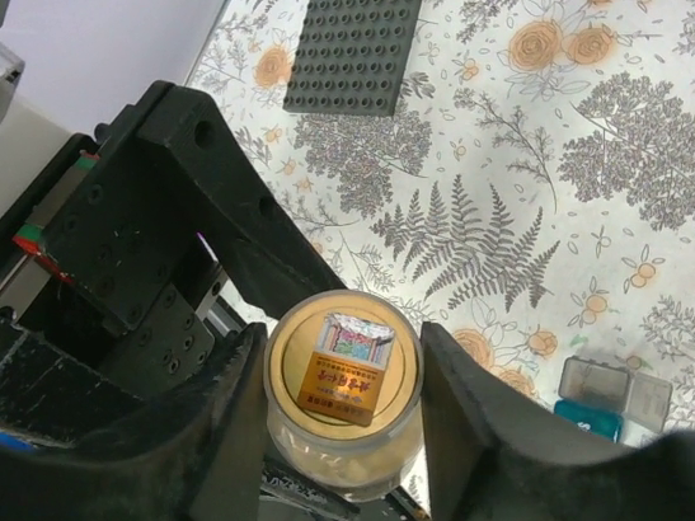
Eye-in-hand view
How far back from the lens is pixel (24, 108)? 13.3 centimetres
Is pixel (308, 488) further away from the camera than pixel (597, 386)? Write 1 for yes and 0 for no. 0
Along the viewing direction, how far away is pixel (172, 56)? 72.1 centimetres
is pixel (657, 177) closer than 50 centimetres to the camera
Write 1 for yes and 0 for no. 1
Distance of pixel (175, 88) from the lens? 15.4 centimetres
